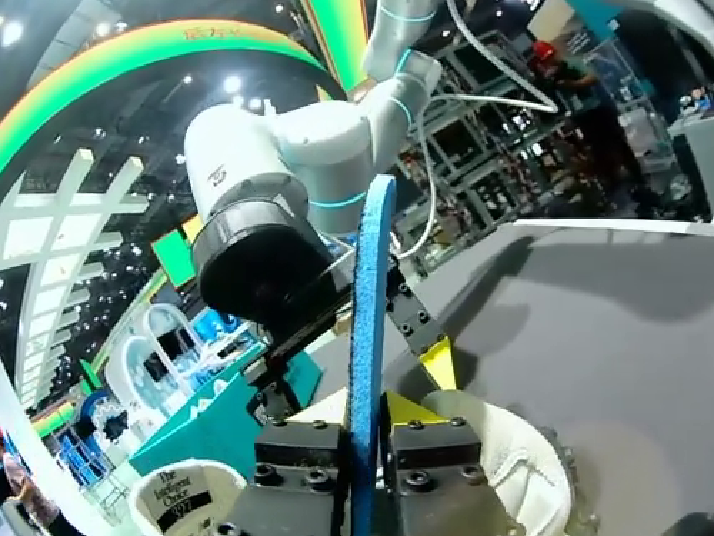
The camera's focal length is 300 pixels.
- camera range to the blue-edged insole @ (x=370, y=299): 3.5 inches
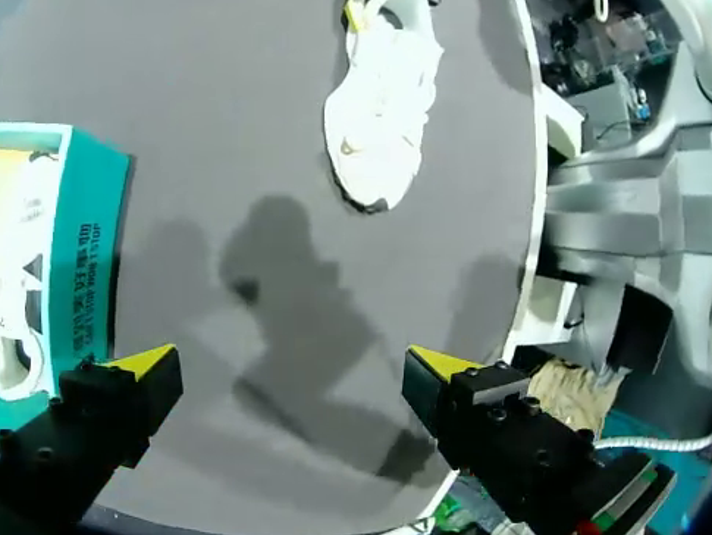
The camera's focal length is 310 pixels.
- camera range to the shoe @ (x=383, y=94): 11.0 inches
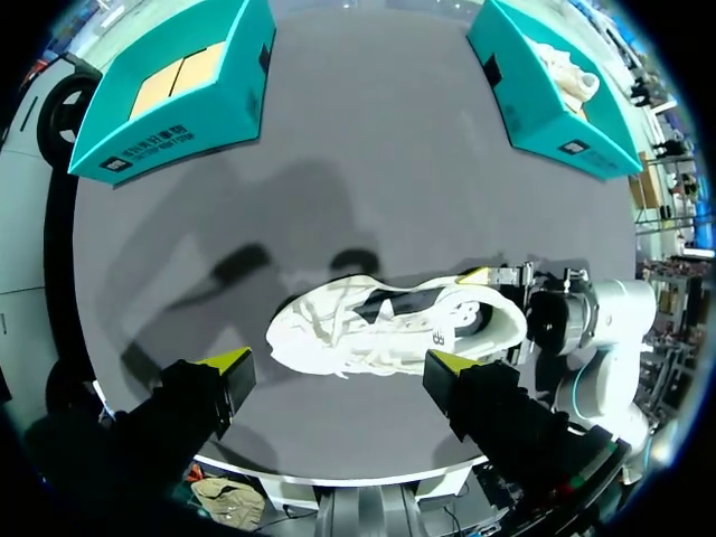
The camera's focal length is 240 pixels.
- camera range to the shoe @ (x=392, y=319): 9.1 inches
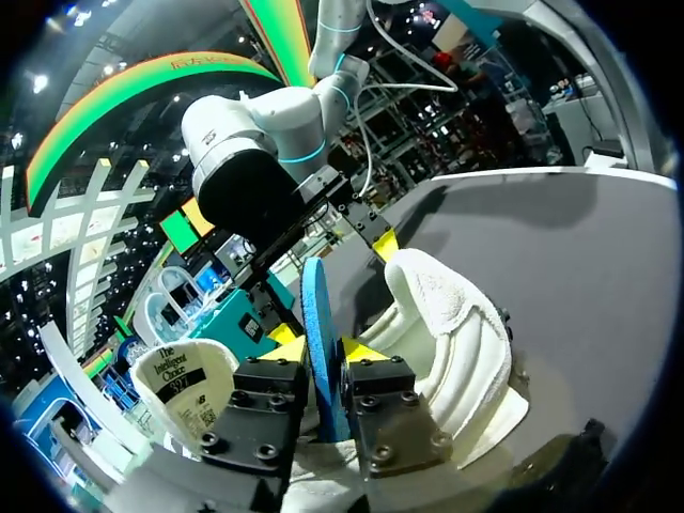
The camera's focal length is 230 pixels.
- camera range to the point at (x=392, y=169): 82.4 inches
